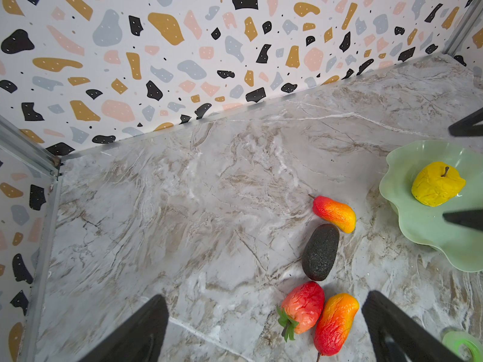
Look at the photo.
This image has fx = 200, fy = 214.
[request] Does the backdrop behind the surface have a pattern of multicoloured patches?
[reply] Yes, the backdrop has a pattern of multicoloured patches.
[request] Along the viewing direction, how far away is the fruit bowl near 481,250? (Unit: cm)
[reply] roughly 31.4 cm
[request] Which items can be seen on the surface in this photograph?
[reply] The surface holds a pale green scalloped dish containing a yellow fruit, two red-and-yellow fruits, a dark oval object, a strawberry and a partly visible green item.
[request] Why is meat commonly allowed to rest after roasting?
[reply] Resting allows the meat to retain more of its juices when it is carved.
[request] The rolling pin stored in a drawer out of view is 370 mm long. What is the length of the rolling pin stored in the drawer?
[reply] 370 mm
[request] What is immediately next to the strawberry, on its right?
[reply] A red-and-yellow fruit is immediately to the right of the strawberry.
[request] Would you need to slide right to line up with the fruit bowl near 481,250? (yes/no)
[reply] yes
